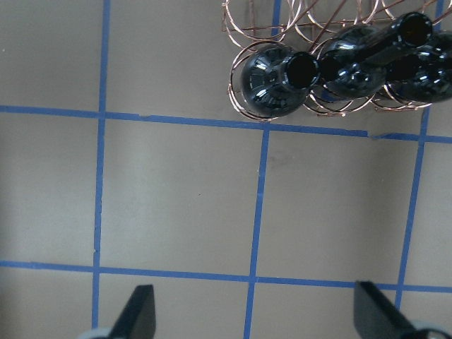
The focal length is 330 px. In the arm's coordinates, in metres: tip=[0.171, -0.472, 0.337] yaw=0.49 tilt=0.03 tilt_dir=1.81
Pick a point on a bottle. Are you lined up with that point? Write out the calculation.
Bottle: pixel (355, 58)
Spot straight below the gripper: (234, 192)
Gap right in the picture ≈ 0.107 m
Gap up in the picture ≈ 0.149 m
Picture right, in the arm's axes = (cos(yaw), sin(yaw)) = (cos(0.49), sin(0.49)) = (0.882, 0.471)
Picture up, in the arm's axes = (-sin(yaw), cos(yaw)) = (-0.471, 0.882)
Move = gap right × picture right + gap up × picture up = 0.107 × (0.882, 0.471) + 0.149 × (-0.471, 0.882) = (0.024, 0.182) m
New position = tip + move = (0.171, -0.472) + (0.024, 0.182) = (0.195, -0.290) m
Length of the move = √(0.024² + 0.182²) = 0.184 m
Lined up (within 0.02 m)? 0.184 ≥ 0.02, so no
